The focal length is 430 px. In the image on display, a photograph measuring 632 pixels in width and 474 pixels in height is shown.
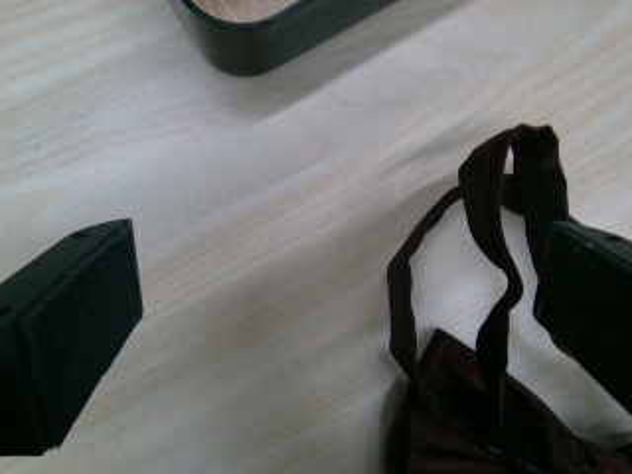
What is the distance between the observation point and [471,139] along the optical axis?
0.487 feet

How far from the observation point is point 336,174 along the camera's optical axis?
0.14 m

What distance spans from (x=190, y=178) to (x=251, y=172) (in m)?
0.02

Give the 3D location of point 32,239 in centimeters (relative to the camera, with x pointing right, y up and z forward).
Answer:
(-8.9, -0.1, 13.2)

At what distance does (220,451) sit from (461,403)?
3.04 inches

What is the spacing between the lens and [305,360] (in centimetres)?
13.7

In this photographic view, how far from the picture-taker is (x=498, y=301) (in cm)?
14.4

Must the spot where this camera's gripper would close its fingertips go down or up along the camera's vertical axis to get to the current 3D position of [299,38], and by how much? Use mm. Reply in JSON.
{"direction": "up", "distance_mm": 63}

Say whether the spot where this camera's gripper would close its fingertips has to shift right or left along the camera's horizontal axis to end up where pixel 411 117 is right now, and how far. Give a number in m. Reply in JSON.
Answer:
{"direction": "right", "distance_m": 0.025}

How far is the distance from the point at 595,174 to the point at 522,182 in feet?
0.10

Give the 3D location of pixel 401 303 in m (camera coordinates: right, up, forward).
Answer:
(0.028, -0.022, 0.140)

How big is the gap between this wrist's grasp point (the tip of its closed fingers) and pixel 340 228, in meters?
0.03

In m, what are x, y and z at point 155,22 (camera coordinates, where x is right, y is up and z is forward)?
(-0.054, 0.071, 0.141)

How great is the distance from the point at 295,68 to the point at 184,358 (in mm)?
102

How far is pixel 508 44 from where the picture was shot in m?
0.15

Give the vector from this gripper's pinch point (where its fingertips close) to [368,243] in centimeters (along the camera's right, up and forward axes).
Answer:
(0.9, 0.0, 3.0)

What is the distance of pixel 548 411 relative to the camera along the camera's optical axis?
137mm

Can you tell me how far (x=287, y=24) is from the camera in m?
0.12

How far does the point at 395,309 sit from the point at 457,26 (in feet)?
0.33

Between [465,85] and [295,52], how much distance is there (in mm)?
60

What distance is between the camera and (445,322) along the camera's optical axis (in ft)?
0.47

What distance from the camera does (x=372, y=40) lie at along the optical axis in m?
0.15
